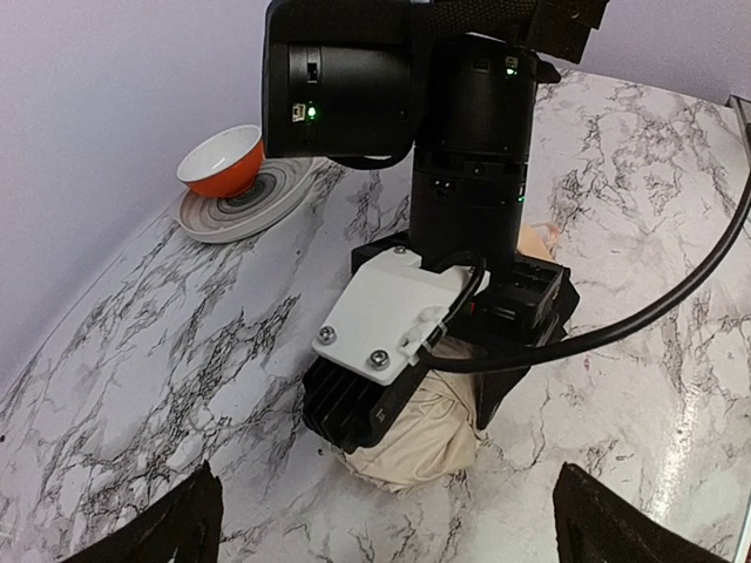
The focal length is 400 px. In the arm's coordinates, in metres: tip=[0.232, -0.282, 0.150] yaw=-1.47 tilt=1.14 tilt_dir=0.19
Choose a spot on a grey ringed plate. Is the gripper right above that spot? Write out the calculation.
Grey ringed plate: at (251, 198)
Spot straight below the gripper: (435, 535)
Error right in the picture ~ -0.187 m
Error up in the picture ~ 0.354 m
Picture right, in the arm's axes = (cos(yaw), sin(yaw)) = (cos(-1.47), sin(-1.47)) = (0.101, -0.995)
Picture up, in the arm's axes = (-sin(yaw), cos(yaw)) = (0.995, 0.101)
Move = error right * picture right + error up * picture up = -0.187 * (0.101, -0.995) + 0.354 * (0.995, 0.101) = (0.333, 0.222) m
Goal = tip + move = (0.232, -0.282) + (0.333, 0.222) = (0.565, -0.060) m
Length of the move = sqrt(0.333**2 + 0.222**2) = 0.400 m
Lined up (within 0.02 m)? 0.400 >= 0.02, so no
